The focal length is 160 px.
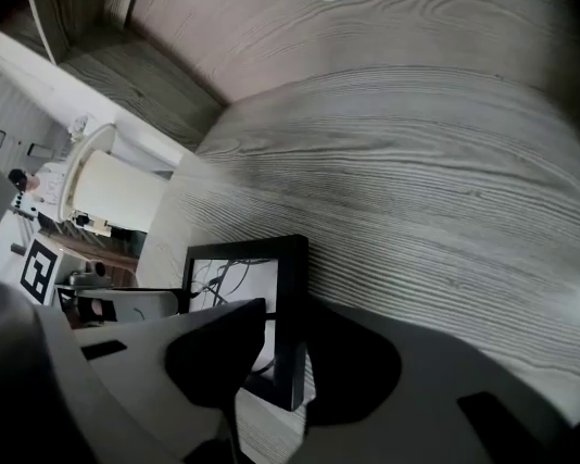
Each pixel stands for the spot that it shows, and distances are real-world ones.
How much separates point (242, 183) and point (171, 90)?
239mm

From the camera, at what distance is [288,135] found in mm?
152

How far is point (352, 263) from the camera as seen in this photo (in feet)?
0.32

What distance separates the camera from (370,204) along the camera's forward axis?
0.10m

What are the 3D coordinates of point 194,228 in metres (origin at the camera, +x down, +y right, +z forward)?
(-0.003, -0.123, 0.195)

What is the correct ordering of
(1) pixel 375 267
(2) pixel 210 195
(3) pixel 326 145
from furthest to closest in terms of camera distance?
(2) pixel 210 195, (3) pixel 326 145, (1) pixel 375 267

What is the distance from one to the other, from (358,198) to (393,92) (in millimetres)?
111

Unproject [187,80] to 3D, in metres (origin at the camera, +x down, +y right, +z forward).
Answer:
(-0.263, -0.181, 0.191)

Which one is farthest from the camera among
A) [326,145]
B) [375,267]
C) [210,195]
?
[210,195]

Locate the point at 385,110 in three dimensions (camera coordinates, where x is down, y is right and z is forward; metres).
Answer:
(-0.100, 0.081, 0.105)

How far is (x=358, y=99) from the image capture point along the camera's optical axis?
0.393ft

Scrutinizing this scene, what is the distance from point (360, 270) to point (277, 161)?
0.12 m

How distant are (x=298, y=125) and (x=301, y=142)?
27 mm

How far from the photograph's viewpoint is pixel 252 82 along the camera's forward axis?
19.2 cm

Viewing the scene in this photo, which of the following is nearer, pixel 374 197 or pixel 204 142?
pixel 374 197

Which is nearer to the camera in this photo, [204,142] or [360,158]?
[360,158]

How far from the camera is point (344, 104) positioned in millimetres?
126

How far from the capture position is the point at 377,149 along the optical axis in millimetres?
104

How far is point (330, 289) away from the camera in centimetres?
10.1

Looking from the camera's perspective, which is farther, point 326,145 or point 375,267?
point 326,145

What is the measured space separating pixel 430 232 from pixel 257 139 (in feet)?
0.62

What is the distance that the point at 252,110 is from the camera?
205mm

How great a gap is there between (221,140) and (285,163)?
0.15 meters
